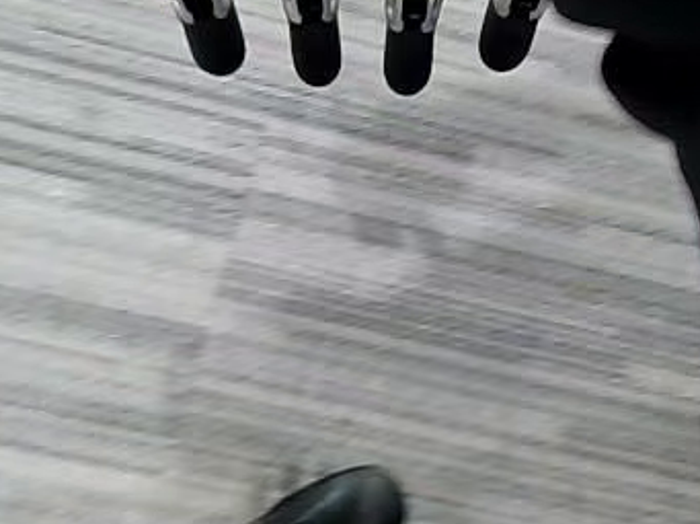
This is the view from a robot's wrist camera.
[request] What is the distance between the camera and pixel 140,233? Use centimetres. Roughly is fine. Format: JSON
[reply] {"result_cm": 53}
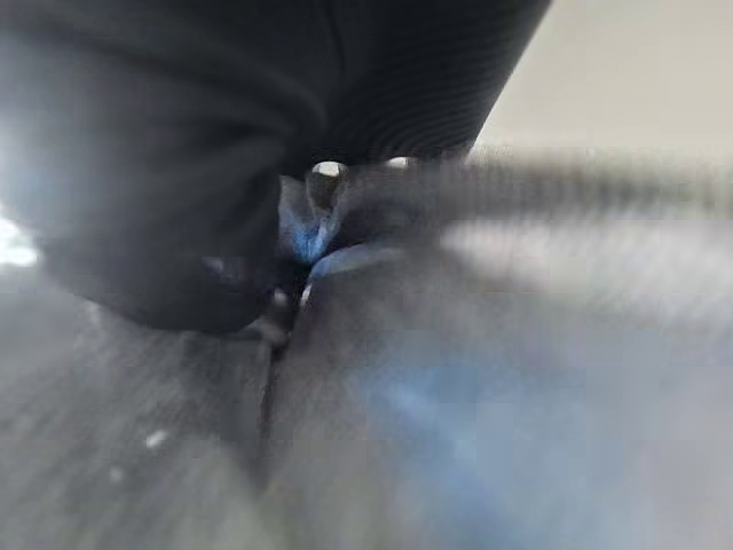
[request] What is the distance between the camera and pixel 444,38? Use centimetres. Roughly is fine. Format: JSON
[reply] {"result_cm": 7}
